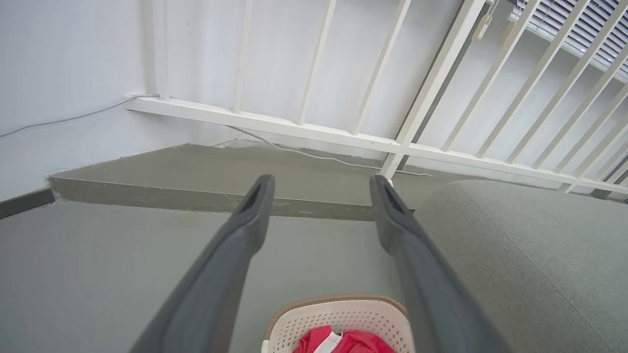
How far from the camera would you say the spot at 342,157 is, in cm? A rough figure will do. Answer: ~105 centimeters
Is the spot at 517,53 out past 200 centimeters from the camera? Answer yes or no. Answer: no
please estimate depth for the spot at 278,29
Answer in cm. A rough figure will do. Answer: ~80 centimeters
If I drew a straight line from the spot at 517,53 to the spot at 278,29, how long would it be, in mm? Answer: ~856 millimeters
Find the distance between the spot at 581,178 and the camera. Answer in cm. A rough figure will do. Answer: ~115 centimeters
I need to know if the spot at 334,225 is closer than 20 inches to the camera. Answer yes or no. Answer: no
